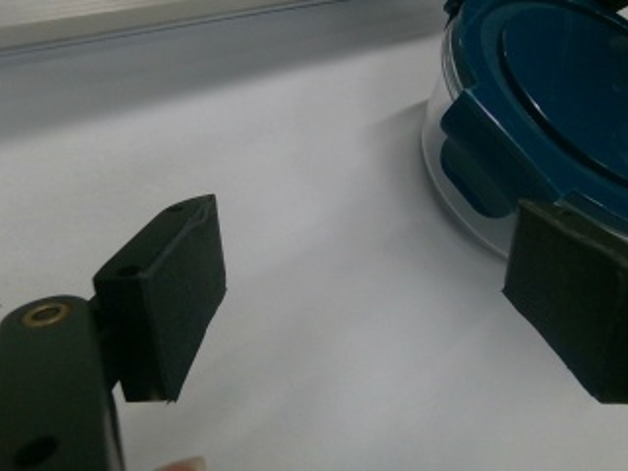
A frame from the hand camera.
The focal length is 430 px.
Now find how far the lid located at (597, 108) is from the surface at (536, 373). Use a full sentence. The 3D distance between the surface at (536, 373) and the lid located at (597, 108) comes to 11.1 cm.
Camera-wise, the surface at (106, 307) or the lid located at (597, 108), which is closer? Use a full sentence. The nearer to the camera, of the surface at (106, 307) and the lid located at (597, 108), is the surface at (106, 307).
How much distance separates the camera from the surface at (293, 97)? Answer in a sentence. The camera's distance to the surface at (293, 97) comes out to 22.2 cm.
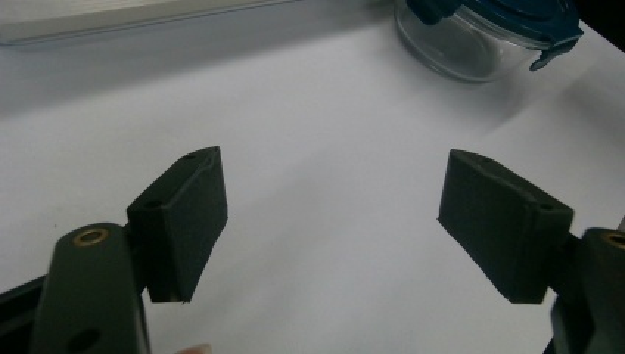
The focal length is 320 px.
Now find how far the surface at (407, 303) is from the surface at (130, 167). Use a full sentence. The 3D distance between the surface at (130, 167) and the surface at (407, 303) comes to 15.6 cm.
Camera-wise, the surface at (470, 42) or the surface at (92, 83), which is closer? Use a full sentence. The nearer to the camera, of the surface at (470, 42) and the surface at (92, 83), is the surface at (92, 83).
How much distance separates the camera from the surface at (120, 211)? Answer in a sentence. The camera's distance to the surface at (120, 211) comes out to 14.6 cm.
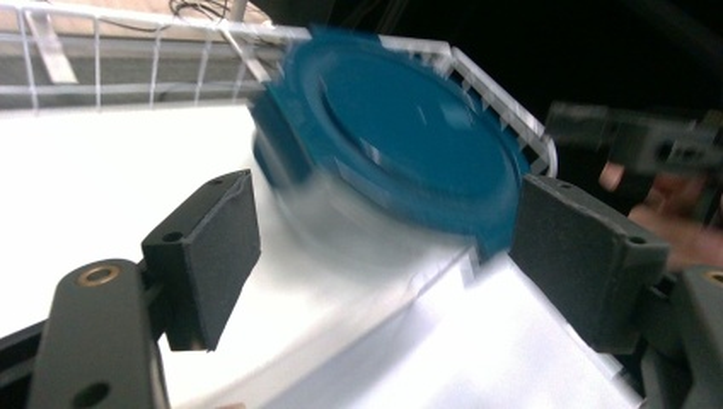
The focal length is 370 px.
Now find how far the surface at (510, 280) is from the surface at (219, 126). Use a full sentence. The 3D distance between the surface at (219, 126) and the surface at (510, 280) comes to 48.7 cm.
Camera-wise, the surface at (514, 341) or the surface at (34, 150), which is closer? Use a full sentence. The nearer to the camera, of the surface at (514, 341) and the surface at (34, 150), is the surface at (34, 150).
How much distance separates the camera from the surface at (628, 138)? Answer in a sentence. The camera's distance to the surface at (628, 138) comes out to 18.1 cm.
